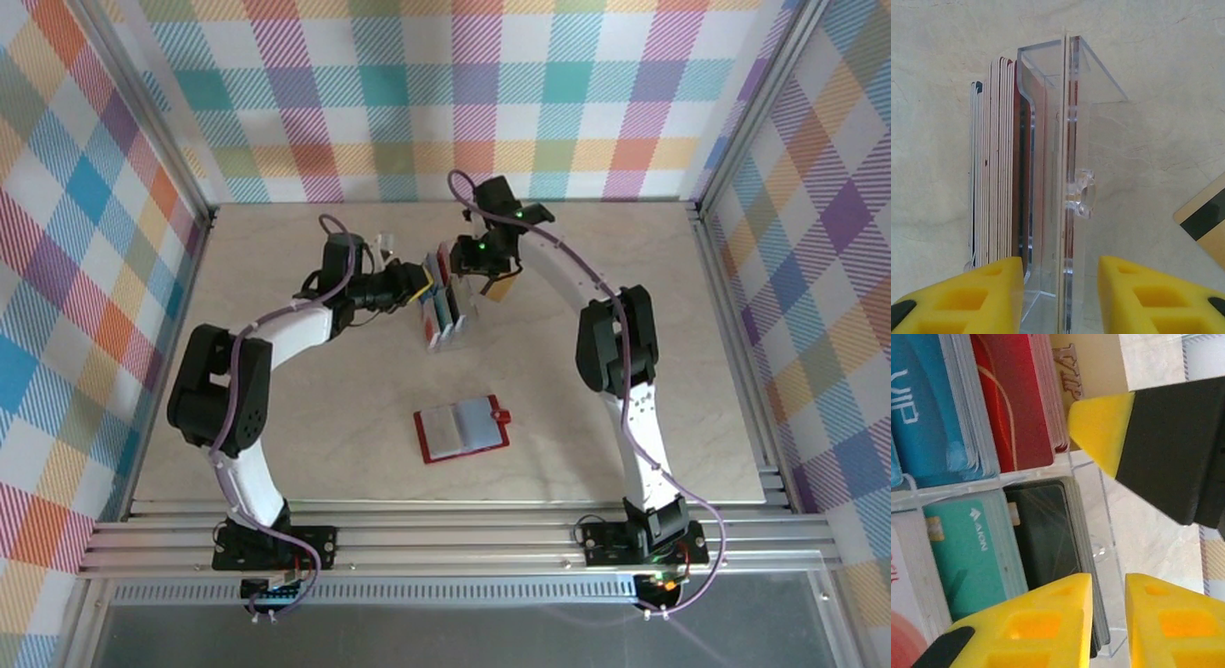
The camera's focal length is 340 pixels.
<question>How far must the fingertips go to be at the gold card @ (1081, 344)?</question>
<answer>Around 4.5 inches</answer>
